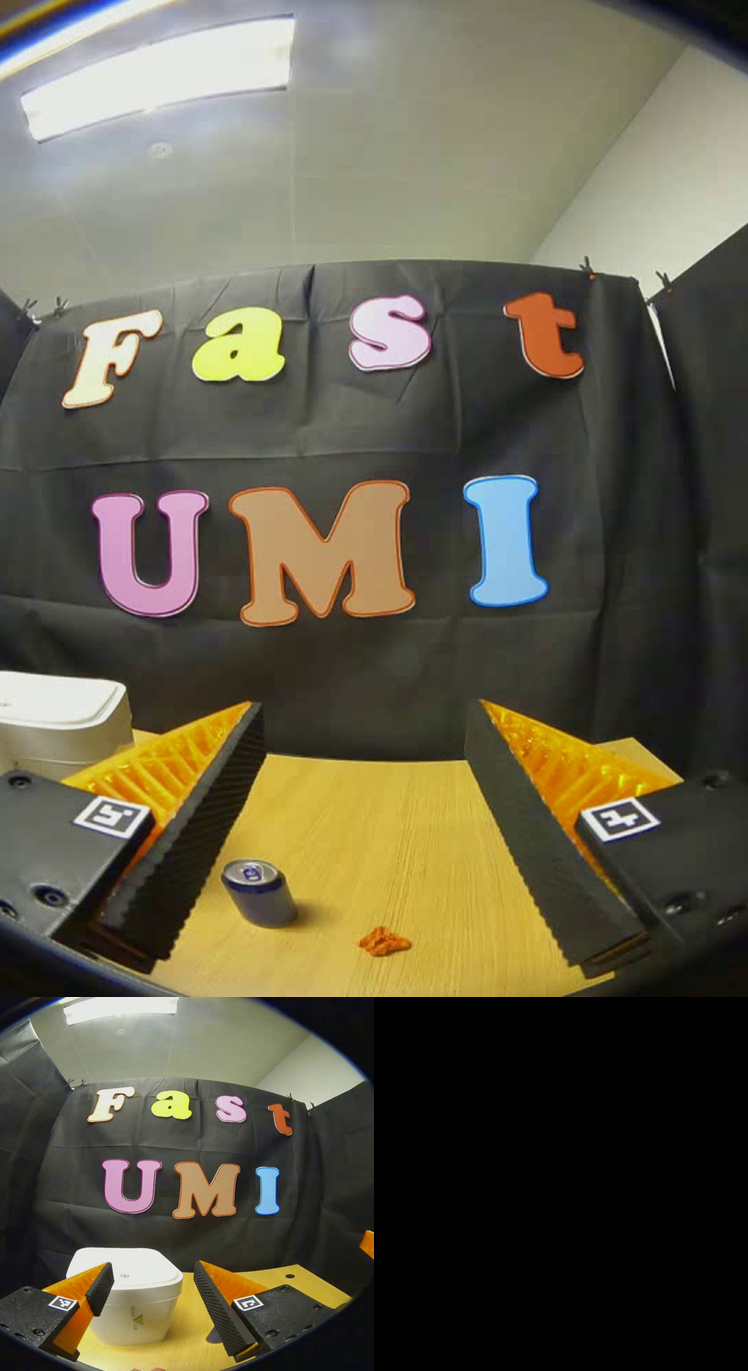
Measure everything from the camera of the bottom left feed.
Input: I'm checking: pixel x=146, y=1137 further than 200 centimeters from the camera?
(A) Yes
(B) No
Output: B
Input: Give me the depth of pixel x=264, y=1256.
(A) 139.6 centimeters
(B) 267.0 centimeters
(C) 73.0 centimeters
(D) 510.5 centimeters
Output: C
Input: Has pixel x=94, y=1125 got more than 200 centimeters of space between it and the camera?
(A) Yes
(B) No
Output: B
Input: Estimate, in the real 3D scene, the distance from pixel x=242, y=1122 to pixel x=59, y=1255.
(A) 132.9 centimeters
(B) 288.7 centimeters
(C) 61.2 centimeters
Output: A
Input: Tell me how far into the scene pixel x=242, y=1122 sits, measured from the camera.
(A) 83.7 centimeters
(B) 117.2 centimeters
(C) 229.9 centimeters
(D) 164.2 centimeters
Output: A
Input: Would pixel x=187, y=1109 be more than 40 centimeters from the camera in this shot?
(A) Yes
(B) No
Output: A
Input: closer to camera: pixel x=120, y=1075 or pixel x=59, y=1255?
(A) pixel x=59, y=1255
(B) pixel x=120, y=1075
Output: A
